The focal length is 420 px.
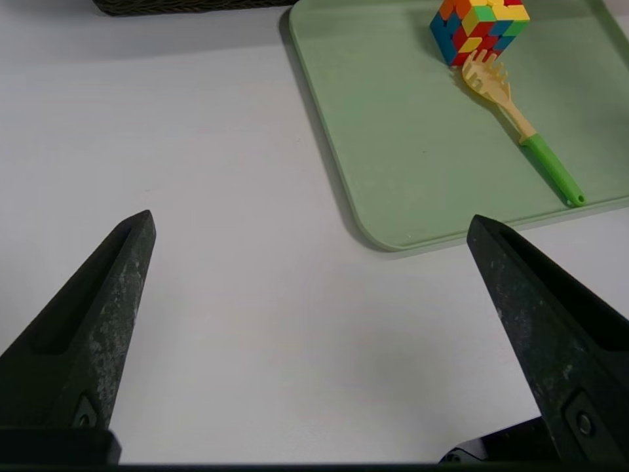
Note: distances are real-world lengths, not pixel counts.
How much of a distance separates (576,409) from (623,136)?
0.474 meters

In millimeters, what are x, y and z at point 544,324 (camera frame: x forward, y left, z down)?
(90, -47, 18)

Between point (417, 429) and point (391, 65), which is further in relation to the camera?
point (391, 65)

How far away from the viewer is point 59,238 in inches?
11.21

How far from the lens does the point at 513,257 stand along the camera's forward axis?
0.340 ft

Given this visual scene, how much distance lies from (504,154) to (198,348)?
1.055ft

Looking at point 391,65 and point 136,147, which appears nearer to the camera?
point 136,147

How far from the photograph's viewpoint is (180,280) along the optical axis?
29.5 cm

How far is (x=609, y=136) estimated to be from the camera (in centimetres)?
44.8

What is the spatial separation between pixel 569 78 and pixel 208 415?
482 millimetres

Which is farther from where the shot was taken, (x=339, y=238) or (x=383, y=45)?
(x=383, y=45)

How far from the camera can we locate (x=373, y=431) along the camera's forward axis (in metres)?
0.290

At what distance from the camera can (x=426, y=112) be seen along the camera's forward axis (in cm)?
40.3

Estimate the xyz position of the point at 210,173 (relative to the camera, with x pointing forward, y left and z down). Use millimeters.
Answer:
(331, 83, -50)

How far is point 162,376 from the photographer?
0.883ft

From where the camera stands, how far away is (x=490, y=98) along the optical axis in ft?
1.360

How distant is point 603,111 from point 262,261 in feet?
1.292

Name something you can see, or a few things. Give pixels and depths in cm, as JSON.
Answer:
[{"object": "puzzle cube", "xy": [477, 26], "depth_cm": 39.0}, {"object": "green-handled wooden fork", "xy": [520, 124], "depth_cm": 40.8}, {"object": "green tray", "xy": [382, 132], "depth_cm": 38.3}]
